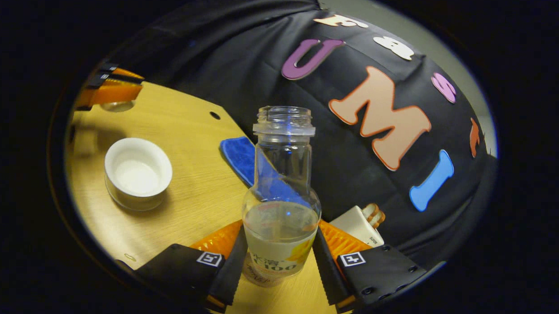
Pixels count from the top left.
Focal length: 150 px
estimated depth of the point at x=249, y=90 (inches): 22
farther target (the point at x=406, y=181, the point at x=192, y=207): point at x=406, y=181
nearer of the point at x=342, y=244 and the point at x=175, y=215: point at x=342, y=244
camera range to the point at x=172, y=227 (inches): 5
